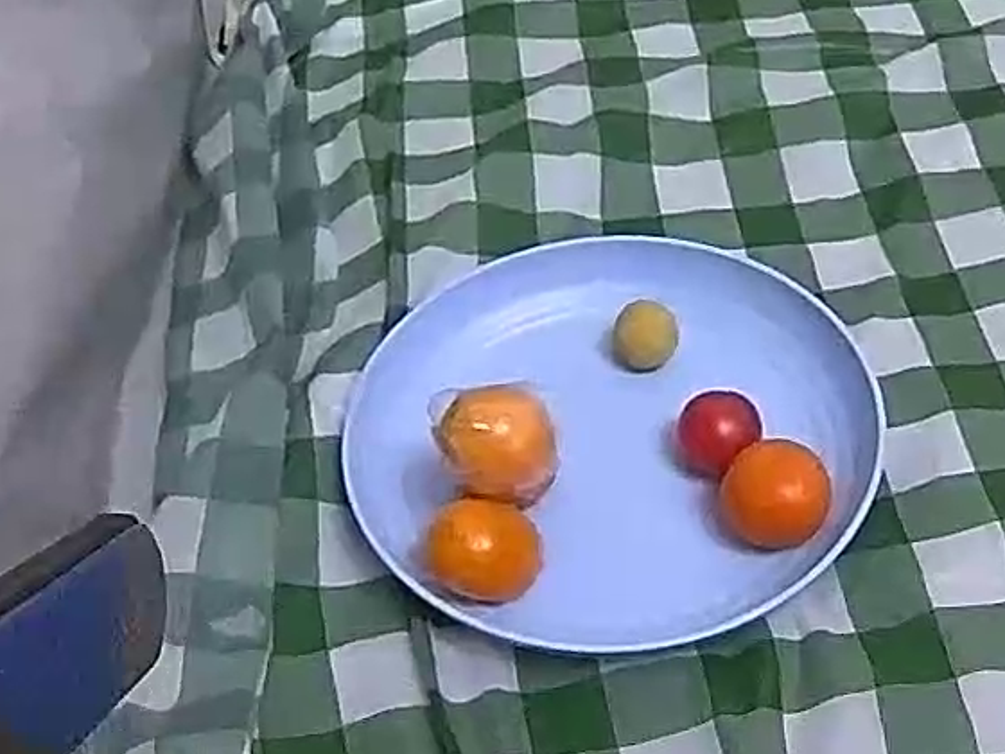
### Which direction on screen, down or up, brings the light blue plate located at 568,605 to the small yellow fruit located at 646,331?
up

### Relative to the light blue plate located at 568,605, is the red fruit located at 716,433 up or down in the image?
up

### Relative to the wrapped orange fruit located at 498,440, is the red fruit located at 716,433 on the left or the right in the image?
right

### Is the wrapped orange fruit located at 498,440 too wide for the jaws at an opening of 4 inches? Yes or no?
no

### On the screen, to get to the wrapped orange fruit located at 498,440, which vertical direction does the light blue plate located at 568,605 need to take?
up

